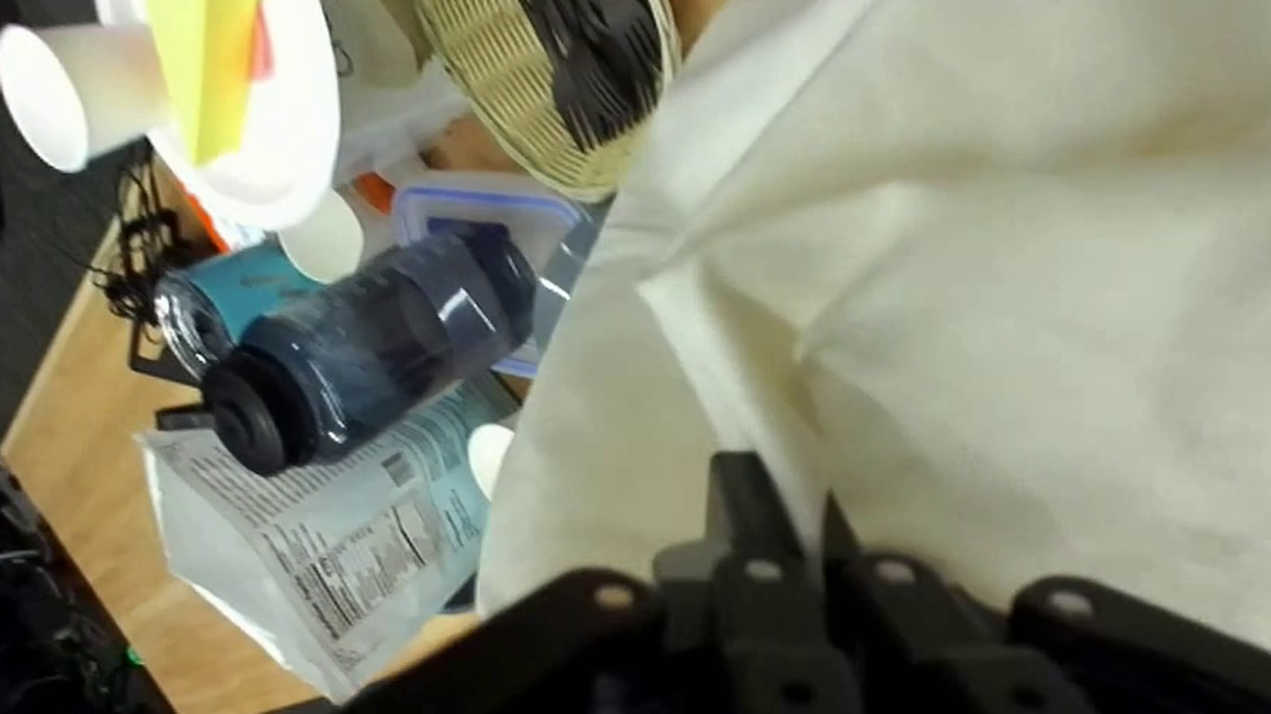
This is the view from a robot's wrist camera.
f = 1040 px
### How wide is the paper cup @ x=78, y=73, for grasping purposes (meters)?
0.090

